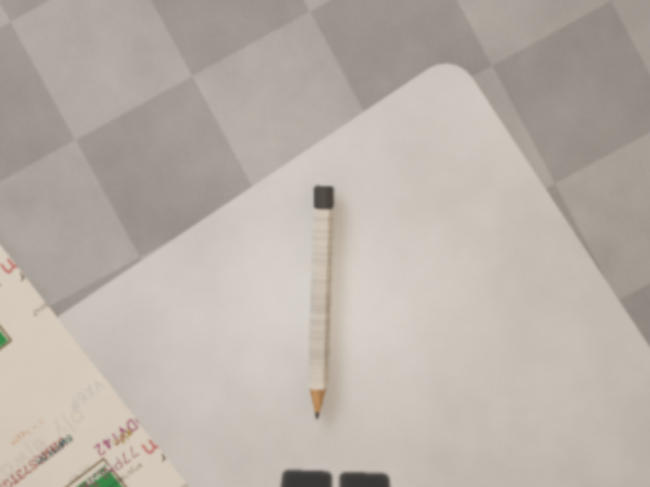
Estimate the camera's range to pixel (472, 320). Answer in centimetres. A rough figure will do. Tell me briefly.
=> 28 cm, roughly.
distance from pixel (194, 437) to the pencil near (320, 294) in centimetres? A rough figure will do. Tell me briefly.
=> Estimated: 8 cm.
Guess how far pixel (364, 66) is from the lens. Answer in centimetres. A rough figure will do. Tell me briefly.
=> It's 27 cm away.
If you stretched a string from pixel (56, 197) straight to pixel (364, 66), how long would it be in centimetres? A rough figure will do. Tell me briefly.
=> Straight line: 14 cm.
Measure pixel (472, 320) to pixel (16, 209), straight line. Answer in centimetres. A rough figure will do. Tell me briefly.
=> Somewhere around 20 cm.
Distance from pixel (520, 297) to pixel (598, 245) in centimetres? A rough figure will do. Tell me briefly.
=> roughly 4 cm
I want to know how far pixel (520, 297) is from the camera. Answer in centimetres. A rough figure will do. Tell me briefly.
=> It's roughly 27 cm from the lens.
